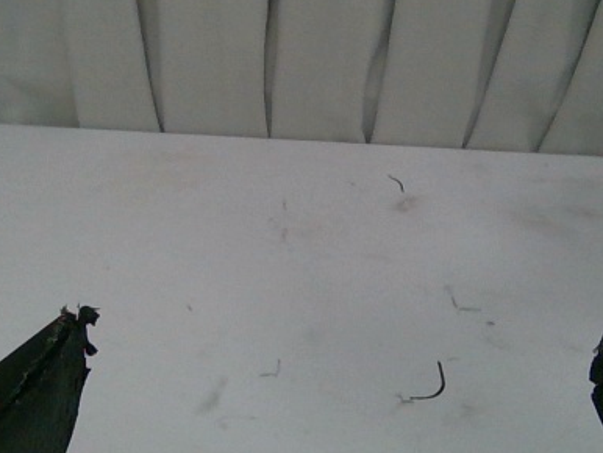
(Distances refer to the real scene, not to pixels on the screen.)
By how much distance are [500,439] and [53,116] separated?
57.5 cm

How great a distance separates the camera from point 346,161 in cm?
67.9

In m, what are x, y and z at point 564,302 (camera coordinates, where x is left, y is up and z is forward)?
(-0.211, -0.060, 0.511)

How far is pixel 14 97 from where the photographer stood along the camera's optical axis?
68.8cm

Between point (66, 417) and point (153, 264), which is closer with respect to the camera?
point (66, 417)

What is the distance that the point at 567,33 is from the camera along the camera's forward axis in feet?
2.02

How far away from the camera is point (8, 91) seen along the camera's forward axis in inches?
26.88

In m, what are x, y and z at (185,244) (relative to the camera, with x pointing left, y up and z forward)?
(0.102, -0.015, 0.544)

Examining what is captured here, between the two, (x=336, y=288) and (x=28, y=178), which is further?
(x=28, y=178)

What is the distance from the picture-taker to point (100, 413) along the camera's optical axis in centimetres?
39.5

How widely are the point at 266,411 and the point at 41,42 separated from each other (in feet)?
1.54

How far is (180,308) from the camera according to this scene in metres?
0.48

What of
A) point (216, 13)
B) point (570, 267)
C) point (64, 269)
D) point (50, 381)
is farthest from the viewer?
point (216, 13)

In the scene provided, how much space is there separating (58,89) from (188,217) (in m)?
0.24

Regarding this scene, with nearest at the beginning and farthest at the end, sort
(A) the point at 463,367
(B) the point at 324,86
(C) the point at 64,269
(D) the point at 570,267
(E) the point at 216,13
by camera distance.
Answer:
1. (A) the point at 463,367
2. (C) the point at 64,269
3. (D) the point at 570,267
4. (E) the point at 216,13
5. (B) the point at 324,86

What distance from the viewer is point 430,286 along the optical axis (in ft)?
1.70

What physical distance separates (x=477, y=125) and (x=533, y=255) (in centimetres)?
19.4

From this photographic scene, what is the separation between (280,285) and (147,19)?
1.039 feet

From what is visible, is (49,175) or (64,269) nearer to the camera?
(64,269)

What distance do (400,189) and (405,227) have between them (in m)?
0.06

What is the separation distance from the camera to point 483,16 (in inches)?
23.77

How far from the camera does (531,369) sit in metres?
0.45

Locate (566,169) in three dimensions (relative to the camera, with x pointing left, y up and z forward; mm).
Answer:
(-292, 64, 693)
